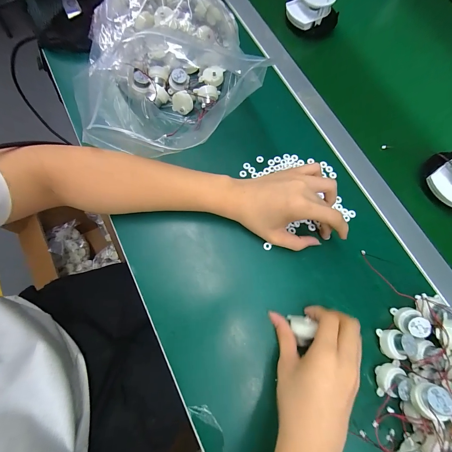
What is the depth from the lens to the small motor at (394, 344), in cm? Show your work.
Edge pixels: (379, 344), (417, 344)
True size across the line of sight ≈ 4.5 cm
Size in the image = 417 − 379 = 38 px
Focal length ≈ 240 px
Distance from the camera = focal length × true size / size in the image = 240 × 4.5 / 38 = 28.4 cm
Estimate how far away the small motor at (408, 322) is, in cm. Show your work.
Edge pixels: (389, 312), (432, 328)
True size across the line of sight ≈ 5.5 cm
Size in the image = √((432 − 389)² + (328 − 312)²) = 46 px
Distance from the camera = focal length × true size / size in the image = 240 × 5.5 / 46 = 28.7 cm
